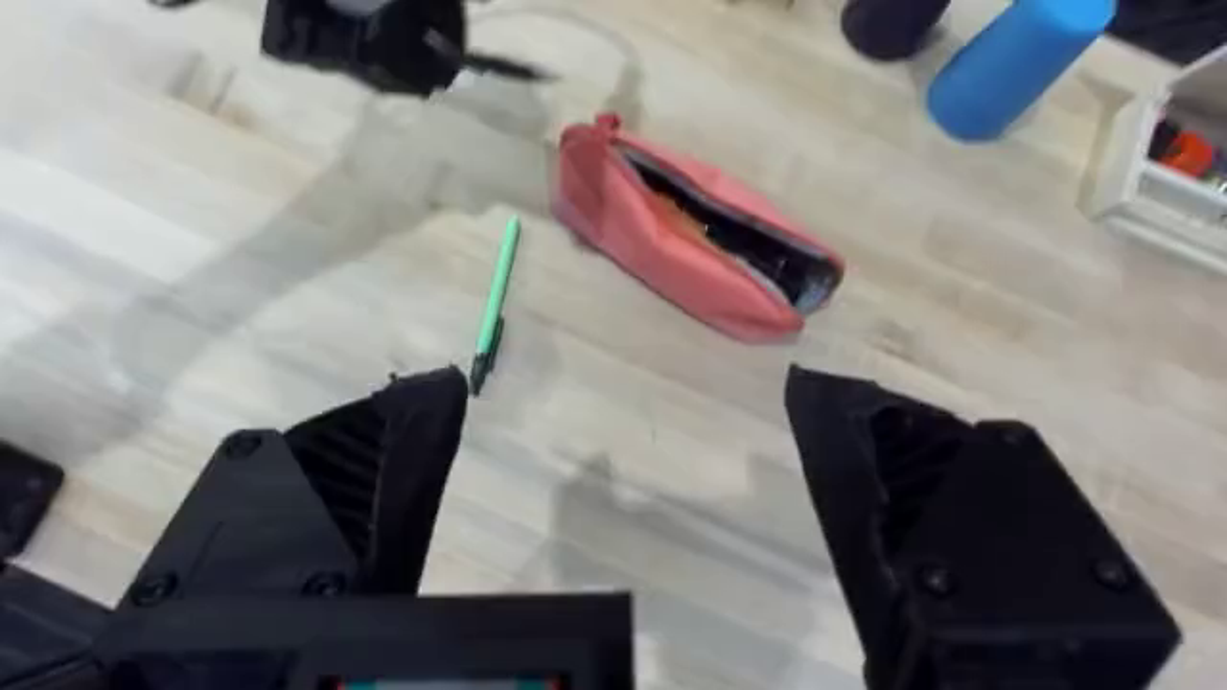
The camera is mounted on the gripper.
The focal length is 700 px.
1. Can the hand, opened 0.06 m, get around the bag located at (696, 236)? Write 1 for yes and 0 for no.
0
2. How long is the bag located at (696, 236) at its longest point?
0.222 m.
